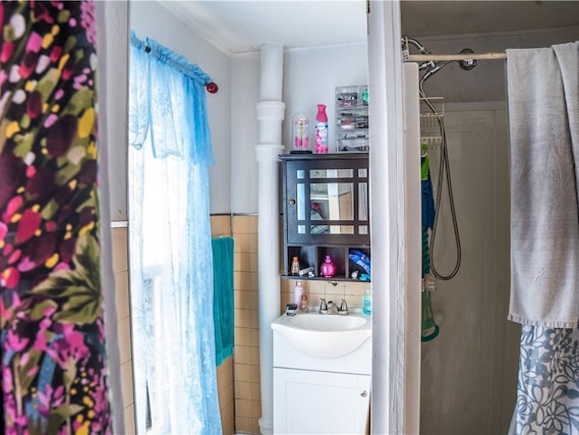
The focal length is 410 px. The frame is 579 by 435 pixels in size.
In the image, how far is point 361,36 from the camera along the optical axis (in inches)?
60.6

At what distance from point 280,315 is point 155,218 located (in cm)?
72

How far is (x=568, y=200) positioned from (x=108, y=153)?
3.49 feet

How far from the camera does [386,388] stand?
91 centimetres

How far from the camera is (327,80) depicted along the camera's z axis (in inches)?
64.6

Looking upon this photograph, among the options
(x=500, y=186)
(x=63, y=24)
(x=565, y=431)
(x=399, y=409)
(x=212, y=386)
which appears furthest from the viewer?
(x=500, y=186)

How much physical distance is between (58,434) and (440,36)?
6.45ft

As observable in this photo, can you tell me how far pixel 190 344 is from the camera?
1.36 meters

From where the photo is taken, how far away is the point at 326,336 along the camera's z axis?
1.66 metres

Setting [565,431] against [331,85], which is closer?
[565,431]

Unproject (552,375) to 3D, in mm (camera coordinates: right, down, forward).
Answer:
(713, 428, 1086)

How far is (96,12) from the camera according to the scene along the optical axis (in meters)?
0.53

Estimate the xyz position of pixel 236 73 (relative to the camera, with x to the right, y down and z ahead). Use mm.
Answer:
(-189, -513, 1464)

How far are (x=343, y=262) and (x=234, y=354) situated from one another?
564 mm

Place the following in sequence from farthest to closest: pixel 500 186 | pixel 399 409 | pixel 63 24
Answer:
1. pixel 500 186
2. pixel 399 409
3. pixel 63 24

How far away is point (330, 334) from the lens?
165cm

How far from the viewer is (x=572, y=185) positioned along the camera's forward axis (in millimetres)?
1024

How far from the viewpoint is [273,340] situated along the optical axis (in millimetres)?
1628

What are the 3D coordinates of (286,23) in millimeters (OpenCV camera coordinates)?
(-10, -680, 1434)

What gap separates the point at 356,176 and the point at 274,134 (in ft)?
1.26

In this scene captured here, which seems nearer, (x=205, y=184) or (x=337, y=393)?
(x=205, y=184)

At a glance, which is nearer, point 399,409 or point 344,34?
point 399,409

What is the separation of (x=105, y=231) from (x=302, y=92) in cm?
123
